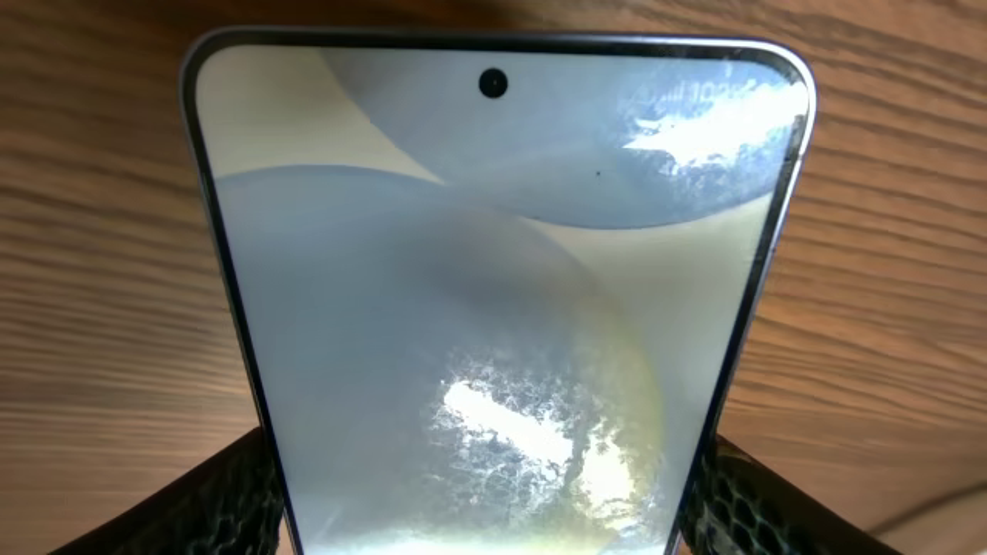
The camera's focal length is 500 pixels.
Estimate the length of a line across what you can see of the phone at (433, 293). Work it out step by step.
Real size ≈ 7.3 cm
Opposite edges: (228, 290), (755, 300)
Size in pixels = √((755 - 228)² + (300 - 290)²) = 527 px
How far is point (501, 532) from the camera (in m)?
0.10
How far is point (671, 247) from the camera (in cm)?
6.6
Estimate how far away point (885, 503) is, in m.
0.33
